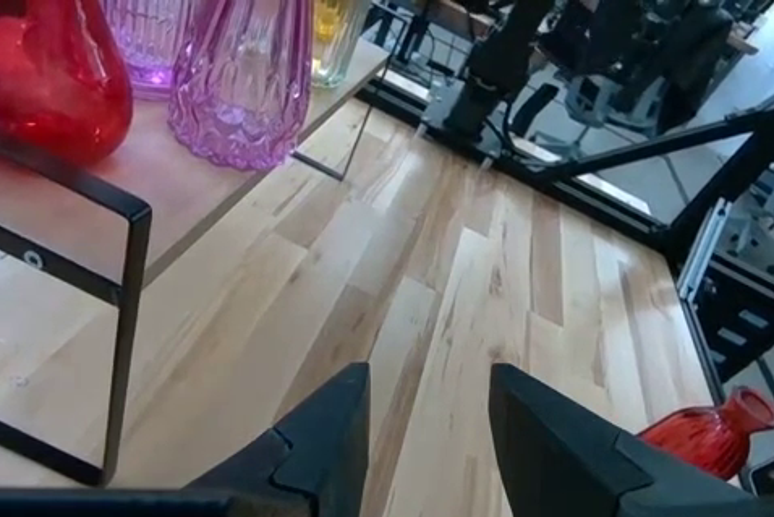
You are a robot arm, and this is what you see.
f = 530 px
Turn the photo upside down with a half-turn. Is the red vase at (703, 435) then to the left or right of the pink ribbed vase at (240, 99)? Answer in JSON.
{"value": "left"}
Cutting a strip off one side of this photo to lose the pink ribbed vase at (240, 99) but keep the red vase at (703, 435), which side should I cut, right or left? Answer in JSON.
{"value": "left"}
Moving at the same steady speed straight from the camera, which could the gripper reach first, the pink ribbed vase at (240, 99) or the red vase at (703, 435)? Answer in JSON.
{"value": "the pink ribbed vase"}
A robot must accept the correct claim about distance to the camera. Which does it accept: the red vase at (703, 435) is nearer or the pink ribbed vase at (240, 99) is nearer? Answer in JSON.
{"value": "the pink ribbed vase is nearer"}
